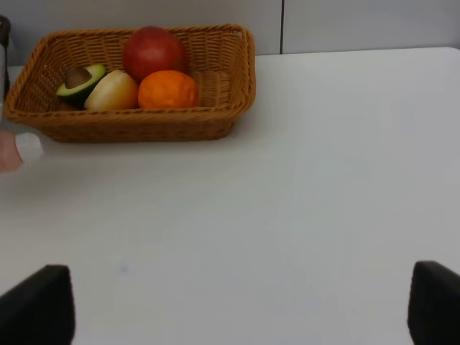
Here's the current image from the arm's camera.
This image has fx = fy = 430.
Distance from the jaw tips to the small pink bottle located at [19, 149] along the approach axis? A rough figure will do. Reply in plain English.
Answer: That'd be 26 centimeters.
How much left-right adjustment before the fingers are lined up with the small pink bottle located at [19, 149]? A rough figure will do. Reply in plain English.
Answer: From here, 18 centimeters left.
